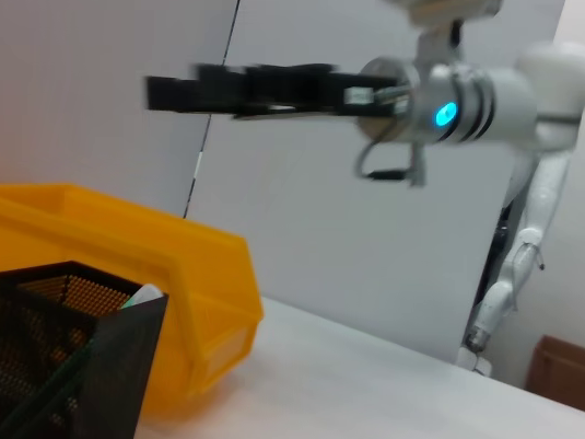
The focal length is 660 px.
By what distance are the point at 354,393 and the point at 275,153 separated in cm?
36.3

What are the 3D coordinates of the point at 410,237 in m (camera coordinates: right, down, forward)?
(0.147, 0.022, 0.830)

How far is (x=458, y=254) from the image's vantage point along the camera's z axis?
0.814 meters

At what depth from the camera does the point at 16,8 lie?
0.549m

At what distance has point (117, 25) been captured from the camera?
673mm

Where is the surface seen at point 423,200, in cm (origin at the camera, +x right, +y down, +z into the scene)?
(16.2, -2.3, 82.2)

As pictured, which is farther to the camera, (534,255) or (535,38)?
(534,255)

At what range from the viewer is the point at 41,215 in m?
0.479

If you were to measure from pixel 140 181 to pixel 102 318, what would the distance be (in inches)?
18.71

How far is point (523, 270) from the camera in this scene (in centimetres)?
208.0

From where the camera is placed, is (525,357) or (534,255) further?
(525,357)

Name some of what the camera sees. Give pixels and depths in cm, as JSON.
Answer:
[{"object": "trash can", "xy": [196, 267], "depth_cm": 59.0}]

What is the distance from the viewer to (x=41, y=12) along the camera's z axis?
0.574 metres

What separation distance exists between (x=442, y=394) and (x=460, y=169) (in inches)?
10.76

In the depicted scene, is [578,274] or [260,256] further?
[578,274]

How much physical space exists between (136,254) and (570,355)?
2397 millimetres

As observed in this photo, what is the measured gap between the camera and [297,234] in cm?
87.6

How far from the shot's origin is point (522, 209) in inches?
89.27
